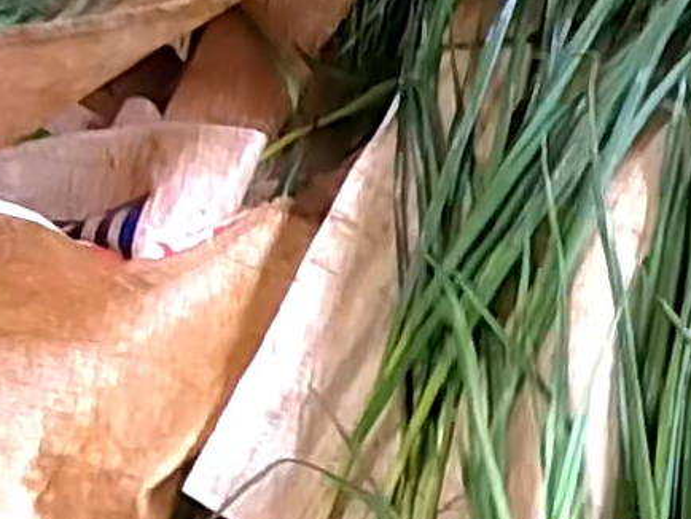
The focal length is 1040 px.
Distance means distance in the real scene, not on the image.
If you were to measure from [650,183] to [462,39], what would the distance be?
20.3 centimetres

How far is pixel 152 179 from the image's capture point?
793 mm

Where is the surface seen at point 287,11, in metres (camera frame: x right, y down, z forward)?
(-0.049, -0.209, 0.869)

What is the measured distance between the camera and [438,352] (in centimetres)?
67.5

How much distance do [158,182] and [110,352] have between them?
0.141 m

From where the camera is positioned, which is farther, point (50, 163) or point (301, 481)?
point (50, 163)

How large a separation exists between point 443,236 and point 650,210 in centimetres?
14.0

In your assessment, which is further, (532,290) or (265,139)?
(265,139)

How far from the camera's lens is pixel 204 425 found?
67.7 cm

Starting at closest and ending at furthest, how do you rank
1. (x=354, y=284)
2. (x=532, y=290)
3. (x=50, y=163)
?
1. (x=532, y=290)
2. (x=354, y=284)
3. (x=50, y=163)

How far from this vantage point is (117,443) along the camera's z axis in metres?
0.682

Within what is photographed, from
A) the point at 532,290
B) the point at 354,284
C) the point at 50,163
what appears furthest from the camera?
the point at 50,163

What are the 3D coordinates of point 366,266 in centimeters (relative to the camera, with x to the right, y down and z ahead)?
(1.6, 0.5, 74.4)

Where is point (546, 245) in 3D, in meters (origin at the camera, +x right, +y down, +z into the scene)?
(0.129, -0.009, 0.660)

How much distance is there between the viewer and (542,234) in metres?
0.664

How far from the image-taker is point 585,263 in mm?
649

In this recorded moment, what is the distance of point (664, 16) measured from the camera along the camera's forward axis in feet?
2.370

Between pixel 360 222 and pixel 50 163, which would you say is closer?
pixel 360 222

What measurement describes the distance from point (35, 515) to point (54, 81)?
277 millimetres

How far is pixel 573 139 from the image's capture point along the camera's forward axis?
68.6 cm

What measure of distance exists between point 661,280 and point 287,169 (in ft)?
1.083

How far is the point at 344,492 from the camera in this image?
663mm

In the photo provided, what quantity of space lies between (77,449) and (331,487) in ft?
0.539
